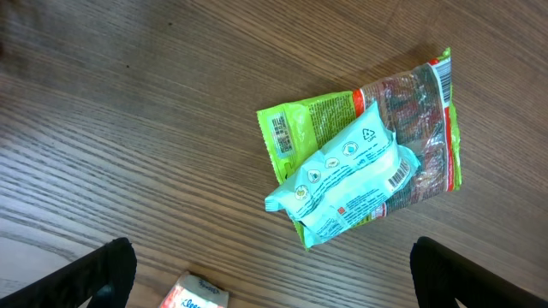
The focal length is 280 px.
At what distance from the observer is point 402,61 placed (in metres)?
0.249

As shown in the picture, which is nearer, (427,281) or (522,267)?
(427,281)

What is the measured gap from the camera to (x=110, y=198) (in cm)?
23.7

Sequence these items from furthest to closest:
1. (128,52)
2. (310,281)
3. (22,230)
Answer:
(310,281)
(22,230)
(128,52)

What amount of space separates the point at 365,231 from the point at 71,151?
281 mm

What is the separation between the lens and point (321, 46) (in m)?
0.233

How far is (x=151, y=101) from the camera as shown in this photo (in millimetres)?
222

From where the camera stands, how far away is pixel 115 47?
0.207 metres

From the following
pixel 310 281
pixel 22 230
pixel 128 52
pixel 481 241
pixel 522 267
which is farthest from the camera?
pixel 522 267

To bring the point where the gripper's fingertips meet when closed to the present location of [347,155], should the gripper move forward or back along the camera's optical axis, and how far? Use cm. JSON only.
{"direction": "forward", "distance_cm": 12.6}

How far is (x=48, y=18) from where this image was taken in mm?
195

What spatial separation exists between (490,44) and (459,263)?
0.907ft

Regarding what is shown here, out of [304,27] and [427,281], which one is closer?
[427,281]

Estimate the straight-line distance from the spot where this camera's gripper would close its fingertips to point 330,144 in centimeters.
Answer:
14.4

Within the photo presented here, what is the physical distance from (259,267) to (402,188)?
160 millimetres

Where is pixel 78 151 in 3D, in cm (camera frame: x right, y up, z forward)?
(-15.9, 0.2, 22.2)

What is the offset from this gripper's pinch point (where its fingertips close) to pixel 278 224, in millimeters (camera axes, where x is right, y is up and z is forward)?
(4, -34, 177)

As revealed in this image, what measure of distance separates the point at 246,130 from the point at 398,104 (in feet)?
0.433

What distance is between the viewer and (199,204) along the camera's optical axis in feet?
0.828

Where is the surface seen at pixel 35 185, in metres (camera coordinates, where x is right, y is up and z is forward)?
(-0.195, -0.025, 0.224)

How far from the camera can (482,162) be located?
0.295 metres

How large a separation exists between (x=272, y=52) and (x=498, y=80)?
0.228 meters

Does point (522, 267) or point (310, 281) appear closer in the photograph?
point (310, 281)

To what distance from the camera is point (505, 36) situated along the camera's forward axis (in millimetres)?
260

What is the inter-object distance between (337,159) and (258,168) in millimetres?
72

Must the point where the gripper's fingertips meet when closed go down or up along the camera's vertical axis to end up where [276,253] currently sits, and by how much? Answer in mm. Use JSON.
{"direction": "down", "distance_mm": 66}

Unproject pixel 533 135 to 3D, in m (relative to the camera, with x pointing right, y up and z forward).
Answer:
(0.280, 0.021, 0.298)
